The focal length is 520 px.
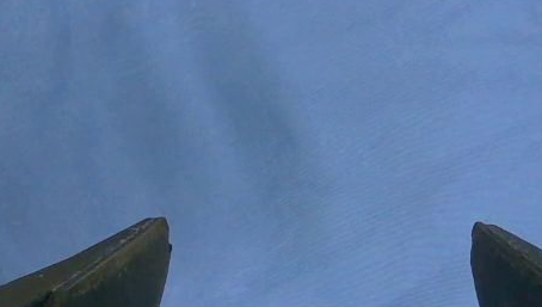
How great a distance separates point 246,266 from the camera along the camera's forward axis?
0.257m

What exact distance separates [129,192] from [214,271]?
0.180 ft

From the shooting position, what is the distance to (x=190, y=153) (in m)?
0.249

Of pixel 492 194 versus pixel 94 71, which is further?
pixel 492 194

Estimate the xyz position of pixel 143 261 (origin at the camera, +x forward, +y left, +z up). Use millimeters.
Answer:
(133, 31, -27)

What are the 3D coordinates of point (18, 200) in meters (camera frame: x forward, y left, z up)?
(0.239, 0.110, -0.021)

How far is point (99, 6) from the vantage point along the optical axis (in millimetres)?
240

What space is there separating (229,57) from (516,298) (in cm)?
17.7

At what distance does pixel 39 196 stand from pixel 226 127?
0.288ft

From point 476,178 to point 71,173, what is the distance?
205mm

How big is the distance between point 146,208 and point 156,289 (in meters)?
0.109

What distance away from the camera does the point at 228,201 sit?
25.3 cm

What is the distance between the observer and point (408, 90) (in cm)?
26.4

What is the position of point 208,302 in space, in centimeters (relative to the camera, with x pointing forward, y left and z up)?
(25.5, 3.0, -7.3)

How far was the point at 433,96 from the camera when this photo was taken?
26.6cm

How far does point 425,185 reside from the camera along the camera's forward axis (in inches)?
10.56

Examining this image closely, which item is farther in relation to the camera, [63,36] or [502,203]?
[502,203]

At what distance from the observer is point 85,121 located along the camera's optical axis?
24.2 centimetres

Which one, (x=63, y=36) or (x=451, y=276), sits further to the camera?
(x=451, y=276)

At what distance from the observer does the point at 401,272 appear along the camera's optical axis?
0.882 feet

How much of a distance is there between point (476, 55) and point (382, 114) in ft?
0.205
